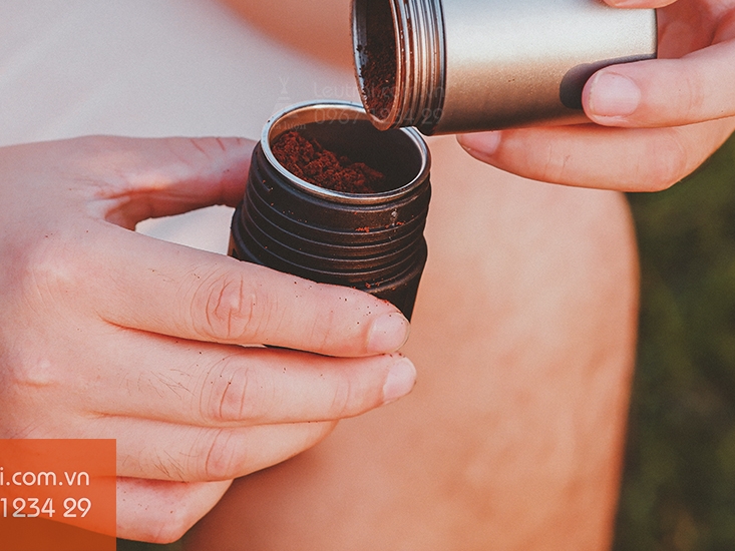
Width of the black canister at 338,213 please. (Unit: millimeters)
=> Around 44 millimeters across.
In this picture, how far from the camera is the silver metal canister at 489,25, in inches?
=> Approximately 13.2 inches.
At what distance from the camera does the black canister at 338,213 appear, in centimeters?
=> About 33.4 centimeters from the camera.
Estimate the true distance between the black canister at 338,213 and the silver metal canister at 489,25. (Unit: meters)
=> Just about 0.054 meters.
